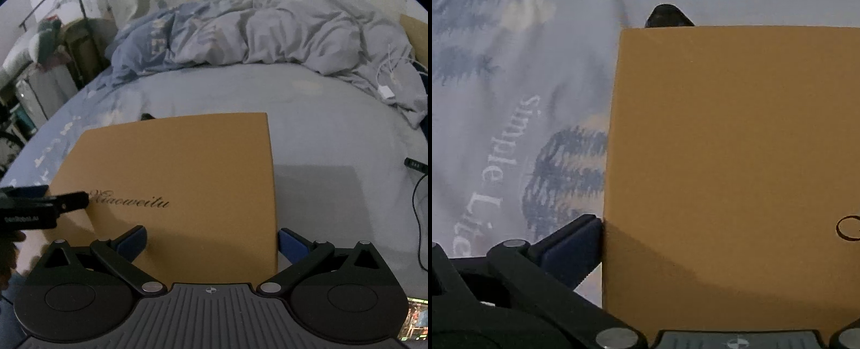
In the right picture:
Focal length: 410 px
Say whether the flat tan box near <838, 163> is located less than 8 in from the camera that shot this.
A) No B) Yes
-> B
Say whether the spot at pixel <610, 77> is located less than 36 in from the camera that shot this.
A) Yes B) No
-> A
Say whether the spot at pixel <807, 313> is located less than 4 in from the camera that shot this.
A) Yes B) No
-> B
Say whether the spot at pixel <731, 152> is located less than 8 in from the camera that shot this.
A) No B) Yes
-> B
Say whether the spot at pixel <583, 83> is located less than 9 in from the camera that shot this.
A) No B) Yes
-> A
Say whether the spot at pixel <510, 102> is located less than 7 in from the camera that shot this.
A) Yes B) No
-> B
